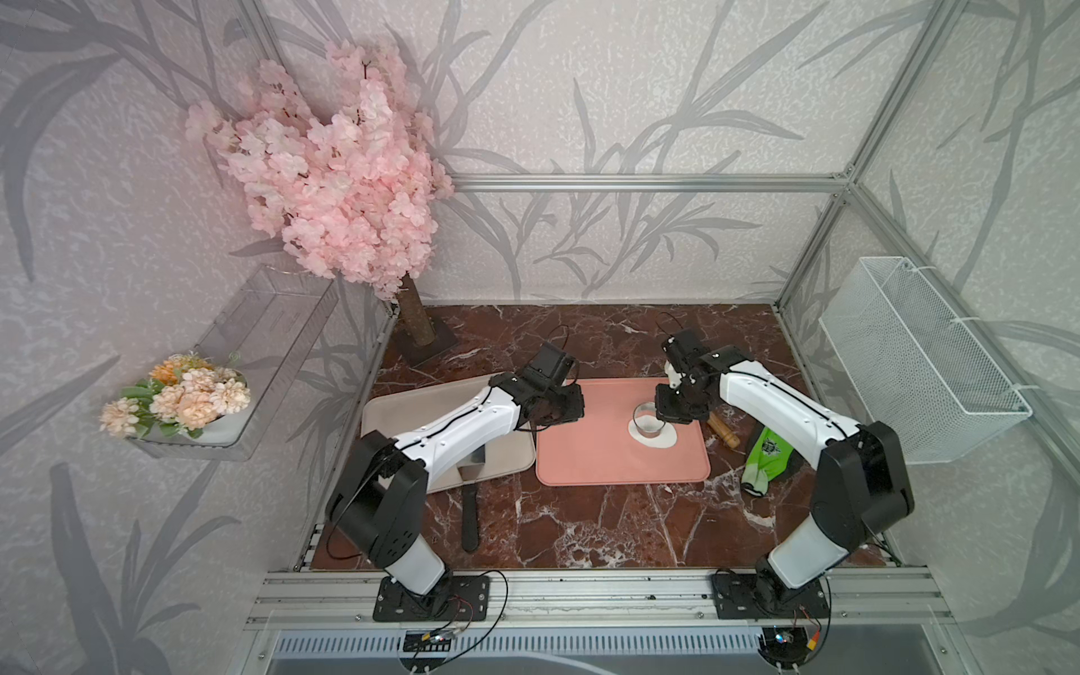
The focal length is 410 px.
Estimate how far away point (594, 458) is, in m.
0.906
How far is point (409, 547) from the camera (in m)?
0.484
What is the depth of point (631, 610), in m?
0.744
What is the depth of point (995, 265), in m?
0.659
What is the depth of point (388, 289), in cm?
91.4
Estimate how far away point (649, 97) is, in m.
0.847
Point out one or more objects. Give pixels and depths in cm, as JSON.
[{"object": "aluminium base rail", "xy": [285, 599], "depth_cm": 76.6}, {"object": "white wire mesh basket", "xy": [941, 399], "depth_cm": 60.9}, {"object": "pink cherry blossom tree", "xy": [354, 190], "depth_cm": 70.0}, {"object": "peach flower bouquet", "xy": [187, 394], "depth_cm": 50.3}]
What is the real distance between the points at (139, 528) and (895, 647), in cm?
118.2
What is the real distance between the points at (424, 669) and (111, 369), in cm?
63.2
